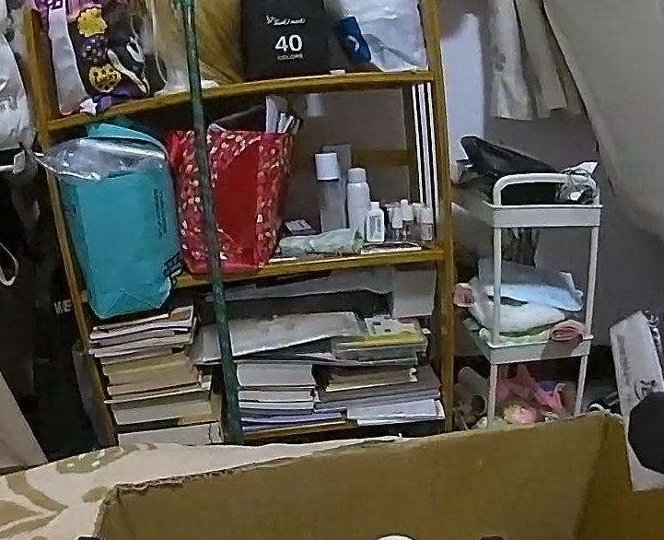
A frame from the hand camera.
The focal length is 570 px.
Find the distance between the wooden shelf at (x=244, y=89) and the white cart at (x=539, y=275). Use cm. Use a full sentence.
The wooden shelf at (x=244, y=89) and the white cart at (x=539, y=275) are 63.1 cm apart.
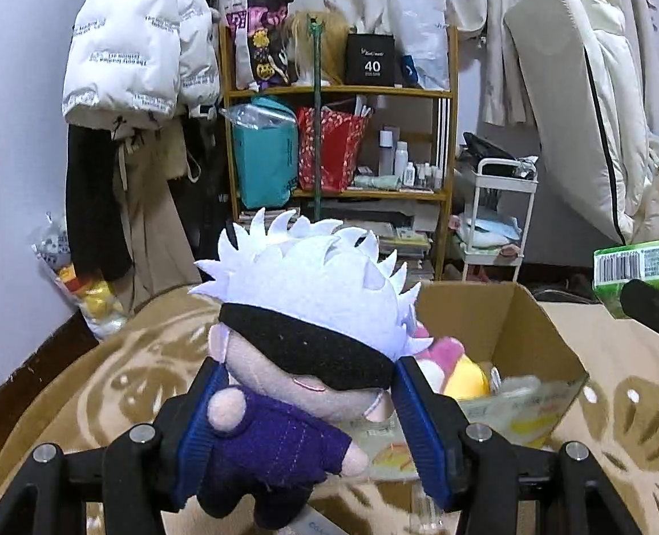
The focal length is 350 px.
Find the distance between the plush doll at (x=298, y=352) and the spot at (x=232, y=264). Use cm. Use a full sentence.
The plush doll at (x=298, y=352) and the spot at (x=232, y=264) are 4.2 cm apart.
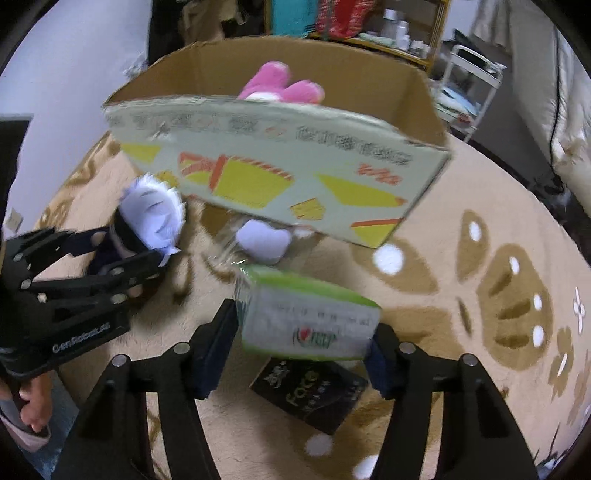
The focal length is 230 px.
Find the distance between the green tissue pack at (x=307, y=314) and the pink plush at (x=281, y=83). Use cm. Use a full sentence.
The green tissue pack at (x=307, y=314) and the pink plush at (x=281, y=83) are 18.0 cm apart.
